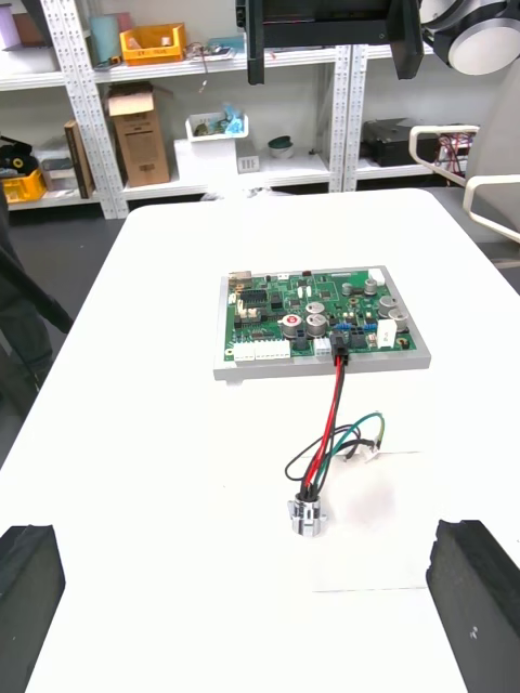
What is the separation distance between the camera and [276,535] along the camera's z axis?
0.419 metres

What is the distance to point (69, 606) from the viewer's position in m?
0.379

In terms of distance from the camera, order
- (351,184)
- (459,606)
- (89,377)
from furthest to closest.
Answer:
(351,184), (89,377), (459,606)

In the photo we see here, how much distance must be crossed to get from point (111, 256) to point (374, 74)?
7.940ft

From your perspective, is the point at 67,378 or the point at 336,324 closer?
the point at 336,324

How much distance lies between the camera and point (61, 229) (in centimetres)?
258.0

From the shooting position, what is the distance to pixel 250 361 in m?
0.391

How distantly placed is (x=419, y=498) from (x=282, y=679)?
212mm

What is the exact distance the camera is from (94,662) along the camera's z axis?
346 millimetres

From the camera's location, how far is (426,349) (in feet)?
1.274

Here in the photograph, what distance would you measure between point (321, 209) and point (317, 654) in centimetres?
89.2

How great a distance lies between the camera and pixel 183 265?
843mm

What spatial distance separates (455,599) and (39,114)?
305.2cm

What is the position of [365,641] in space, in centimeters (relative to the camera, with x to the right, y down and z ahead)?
(9.0, 24.5, 34.6)

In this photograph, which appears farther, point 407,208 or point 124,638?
point 407,208

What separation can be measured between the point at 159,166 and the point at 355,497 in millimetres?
2487

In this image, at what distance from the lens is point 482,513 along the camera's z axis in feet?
1.384

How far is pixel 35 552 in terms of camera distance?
0.083 meters

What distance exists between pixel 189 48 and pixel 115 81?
17.58 inches

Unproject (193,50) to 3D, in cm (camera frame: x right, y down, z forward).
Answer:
(-34.5, -161.4, 229.9)

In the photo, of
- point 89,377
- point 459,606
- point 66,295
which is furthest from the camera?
point 66,295

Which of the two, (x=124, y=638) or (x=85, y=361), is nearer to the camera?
(x=124, y=638)

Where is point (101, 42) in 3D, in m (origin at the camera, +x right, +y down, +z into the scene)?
(-0.810, -1.582, 2.194)
